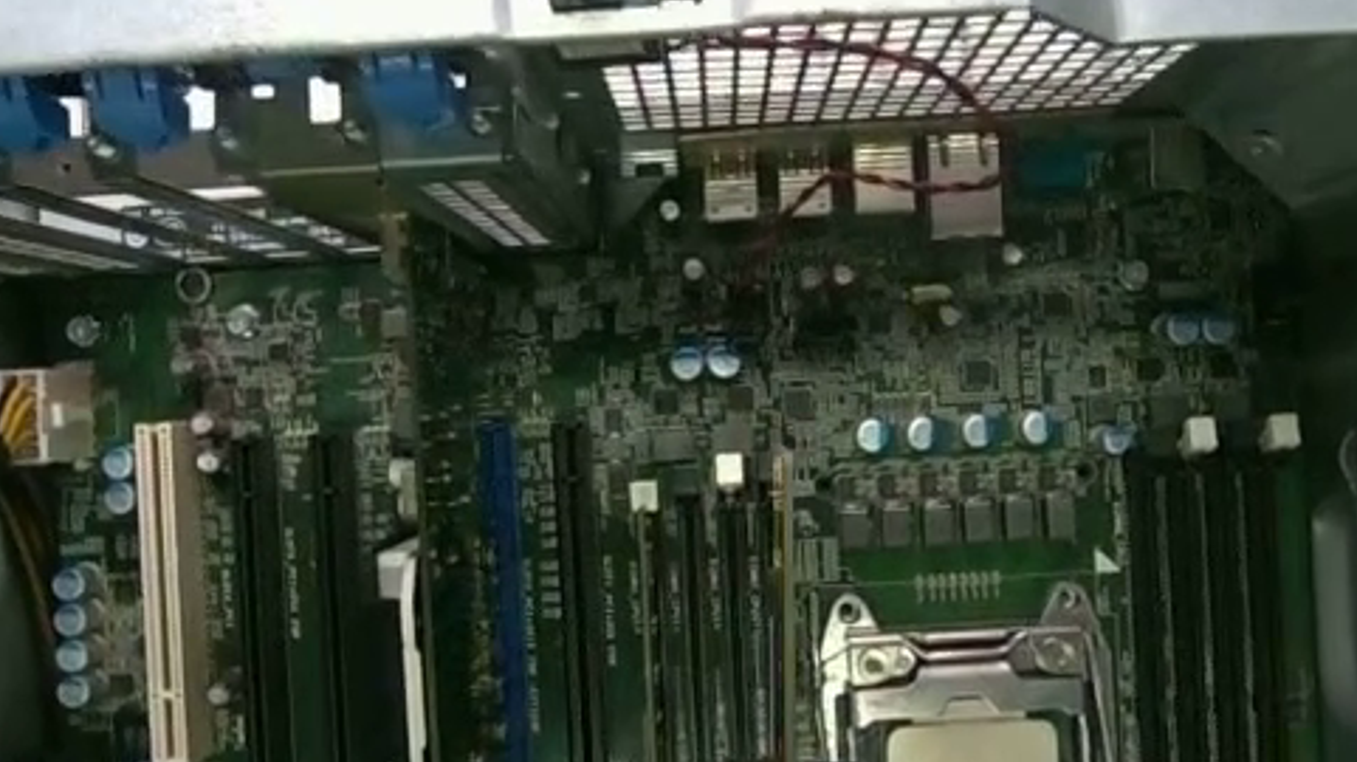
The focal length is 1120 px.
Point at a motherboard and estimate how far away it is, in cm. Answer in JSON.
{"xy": [464, 557], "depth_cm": 24.0}
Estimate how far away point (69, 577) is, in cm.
27.8
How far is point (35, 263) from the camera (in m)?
0.261
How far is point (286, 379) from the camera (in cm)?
28.8
